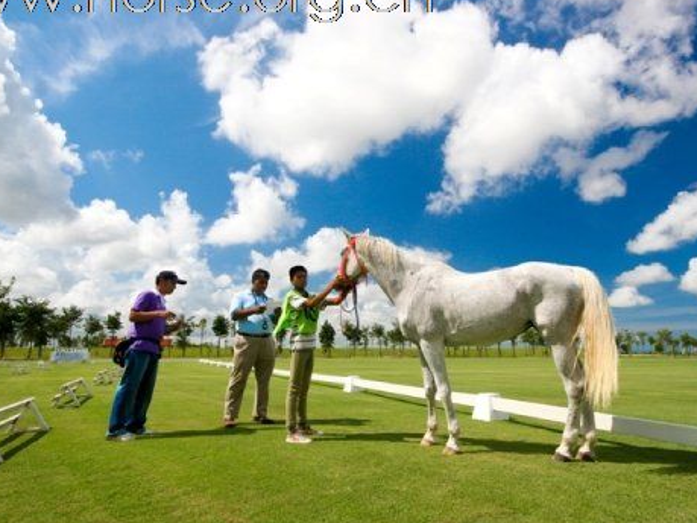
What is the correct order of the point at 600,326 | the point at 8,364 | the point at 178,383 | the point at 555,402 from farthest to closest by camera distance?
the point at 8,364, the point at 178,383, the point at 555,402, the point at 600,326

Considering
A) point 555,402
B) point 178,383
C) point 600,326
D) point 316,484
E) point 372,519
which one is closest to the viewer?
point 372,519

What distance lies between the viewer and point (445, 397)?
549 cm

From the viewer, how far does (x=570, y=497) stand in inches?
146

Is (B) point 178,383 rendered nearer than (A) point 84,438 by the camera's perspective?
No

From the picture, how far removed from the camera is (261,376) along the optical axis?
8.24m

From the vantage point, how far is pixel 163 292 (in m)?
7.28

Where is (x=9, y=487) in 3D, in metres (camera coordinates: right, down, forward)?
(-3.06, 2.05, 4.27)

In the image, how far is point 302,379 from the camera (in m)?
6.53

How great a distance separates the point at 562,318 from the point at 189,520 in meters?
4.20

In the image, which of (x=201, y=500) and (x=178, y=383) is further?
(x=178, y=383)

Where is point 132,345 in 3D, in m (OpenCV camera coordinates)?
(-3.11, 1.23, 6.72)

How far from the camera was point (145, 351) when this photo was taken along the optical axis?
6.74 meters

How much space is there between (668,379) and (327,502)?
23137 mm

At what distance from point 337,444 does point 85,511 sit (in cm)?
304

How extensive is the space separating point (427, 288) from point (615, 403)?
765 cm

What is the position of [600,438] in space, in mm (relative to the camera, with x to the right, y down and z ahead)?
(3752, 2641, 6574)

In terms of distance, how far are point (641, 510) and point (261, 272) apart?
6273 millimetres

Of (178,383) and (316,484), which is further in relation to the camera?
(178,383)

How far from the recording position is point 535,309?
5.26m

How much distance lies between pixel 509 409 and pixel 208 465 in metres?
4.82

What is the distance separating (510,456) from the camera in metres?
5.17

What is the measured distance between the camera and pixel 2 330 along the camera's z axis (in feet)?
193
